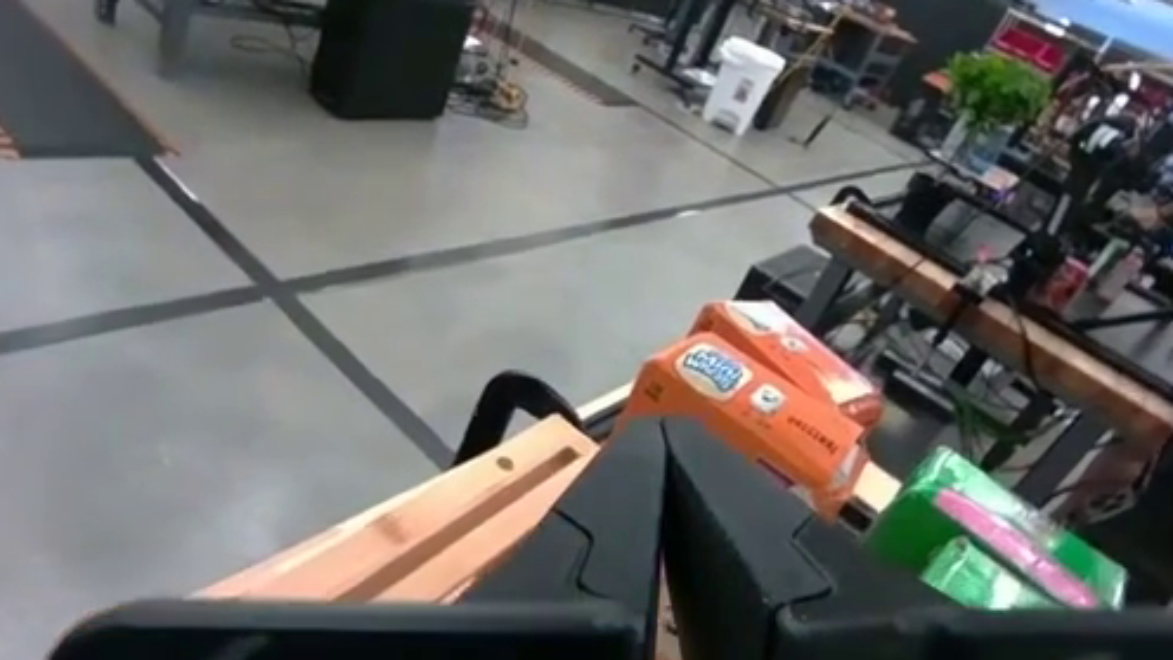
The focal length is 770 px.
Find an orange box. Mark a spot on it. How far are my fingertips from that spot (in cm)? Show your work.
Where the fingertips would meet: at (667, 453), depth ≈ 11.0 cm
Orange box: at (762, 332), depth ≈ 30.1 cm
Ahead = object depth − fingertip depth = 30.1 − 11.0 = 19.1 cm
Right of the fingertips ≈ 5.5 cm
Down from the fingertips ≈ -1.4 cm
Distance = √(ahead² + right² + down²) = √(19.1² + 5.5² + (-1.4)²) = 19.9 cm
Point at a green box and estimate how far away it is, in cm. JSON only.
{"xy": [914, 526], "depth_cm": 26.5}
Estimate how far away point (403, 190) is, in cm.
291.2
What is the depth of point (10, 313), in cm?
170.8
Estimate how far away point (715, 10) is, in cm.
547.9
